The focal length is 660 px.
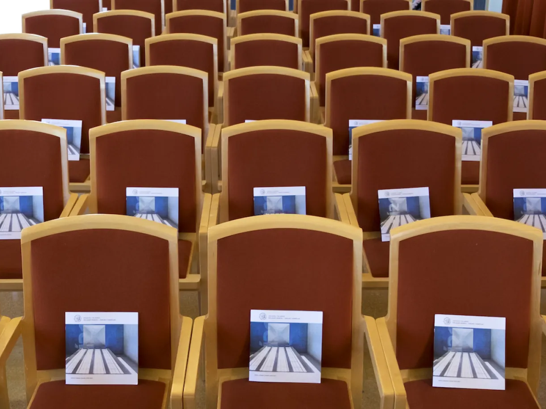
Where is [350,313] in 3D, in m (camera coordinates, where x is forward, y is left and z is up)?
(2.09, -0.24, -0.35)

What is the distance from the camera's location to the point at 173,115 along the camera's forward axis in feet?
11.3

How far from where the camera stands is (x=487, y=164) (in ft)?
9.54

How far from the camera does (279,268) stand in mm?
2059

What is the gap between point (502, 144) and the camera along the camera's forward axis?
9.41 ft

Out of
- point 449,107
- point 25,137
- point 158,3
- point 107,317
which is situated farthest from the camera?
point 158,3

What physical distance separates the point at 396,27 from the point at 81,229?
3.54m

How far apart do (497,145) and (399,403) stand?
4.82 ft

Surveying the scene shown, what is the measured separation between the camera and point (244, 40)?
4.08m

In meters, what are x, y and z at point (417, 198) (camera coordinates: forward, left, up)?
(2.84, -0.63, 0.03)

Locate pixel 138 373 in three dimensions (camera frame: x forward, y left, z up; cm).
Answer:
(212, 43, -54)

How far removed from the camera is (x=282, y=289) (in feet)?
6.77

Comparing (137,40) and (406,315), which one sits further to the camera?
(137,40)

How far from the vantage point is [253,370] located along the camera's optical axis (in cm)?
208

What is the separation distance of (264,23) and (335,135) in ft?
5.36

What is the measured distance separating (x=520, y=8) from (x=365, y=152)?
4.48 m

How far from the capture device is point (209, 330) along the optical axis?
209 centimetres

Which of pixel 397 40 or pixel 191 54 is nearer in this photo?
pixel 191 54

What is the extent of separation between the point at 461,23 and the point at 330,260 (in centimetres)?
351

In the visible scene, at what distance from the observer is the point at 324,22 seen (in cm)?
484

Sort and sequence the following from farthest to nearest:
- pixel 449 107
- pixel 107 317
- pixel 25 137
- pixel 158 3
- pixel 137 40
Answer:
pixel 158 3
pixel 137 40
pixel 449 107
pixel 25 137
pixel 107 317

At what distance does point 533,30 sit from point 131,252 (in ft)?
17.3
